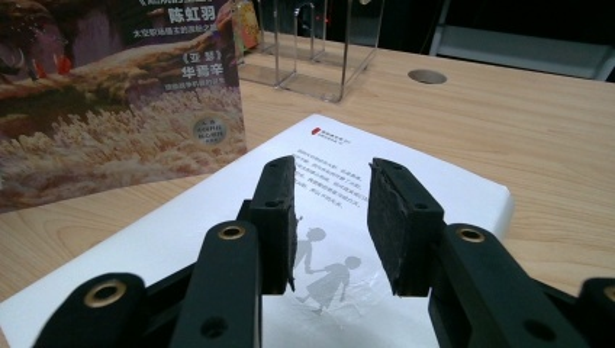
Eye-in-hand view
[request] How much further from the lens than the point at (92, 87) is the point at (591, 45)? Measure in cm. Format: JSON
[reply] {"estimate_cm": 123.0}
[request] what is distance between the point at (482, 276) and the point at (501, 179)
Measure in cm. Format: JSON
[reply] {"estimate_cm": 23.2}
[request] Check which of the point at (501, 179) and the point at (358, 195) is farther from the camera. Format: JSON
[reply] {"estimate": "point at (501, 179)"}
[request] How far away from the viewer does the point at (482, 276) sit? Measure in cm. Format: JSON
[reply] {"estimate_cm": 5.7}
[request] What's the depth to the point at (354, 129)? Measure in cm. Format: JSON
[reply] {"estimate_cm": 23.1}
